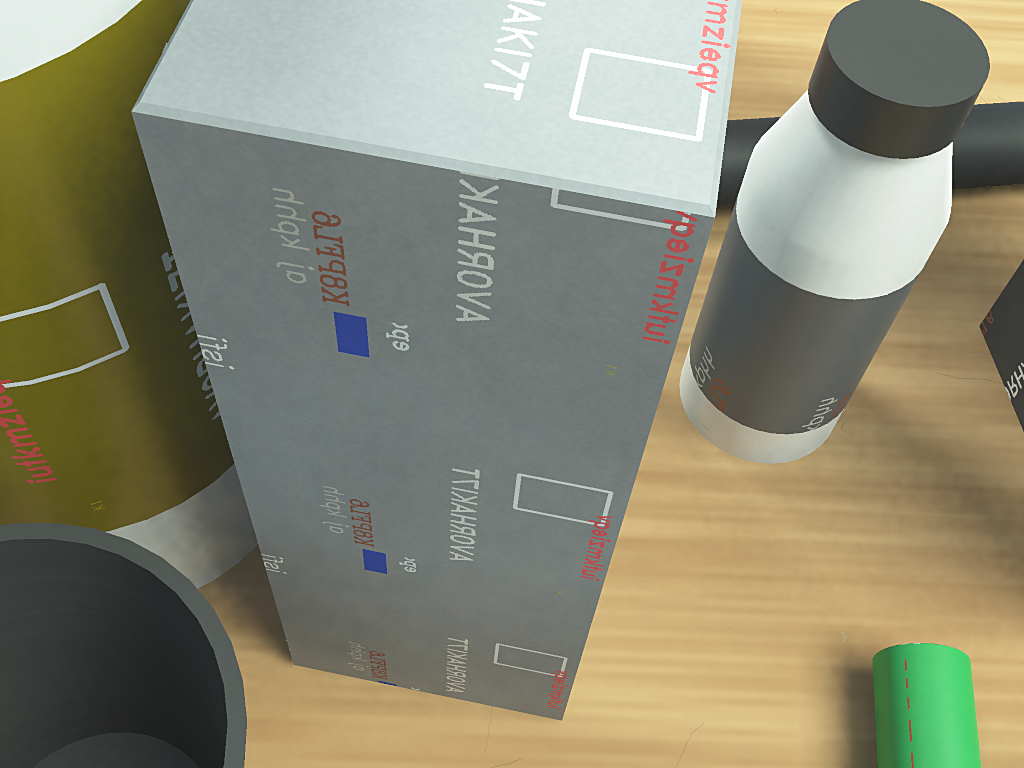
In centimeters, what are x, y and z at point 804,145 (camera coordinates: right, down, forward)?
(5.7, -4.7, 22.6)

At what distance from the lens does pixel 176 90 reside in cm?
12.3

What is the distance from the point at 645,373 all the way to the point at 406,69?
0.046 meters

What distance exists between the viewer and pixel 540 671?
236 mm

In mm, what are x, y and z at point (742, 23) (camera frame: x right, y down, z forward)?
(78, -123, 394)

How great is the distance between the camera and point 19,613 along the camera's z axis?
211 millimetres

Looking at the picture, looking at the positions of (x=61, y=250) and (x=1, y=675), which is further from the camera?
(x=1, y=675)

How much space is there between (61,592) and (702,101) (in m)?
0.147

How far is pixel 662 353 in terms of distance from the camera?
139 millimetres

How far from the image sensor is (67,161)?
0.522 feet

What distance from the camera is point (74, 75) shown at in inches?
5.91

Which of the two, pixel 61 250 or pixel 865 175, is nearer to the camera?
pixel 61 250

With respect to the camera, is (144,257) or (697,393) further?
(697,393)

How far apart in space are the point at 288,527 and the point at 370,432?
0.137ft

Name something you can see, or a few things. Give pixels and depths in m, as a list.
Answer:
- box (440, 303): 0.139 m

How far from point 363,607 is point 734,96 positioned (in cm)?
22.6

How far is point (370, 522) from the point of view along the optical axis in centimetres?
19.3

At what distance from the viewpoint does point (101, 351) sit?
0.191m
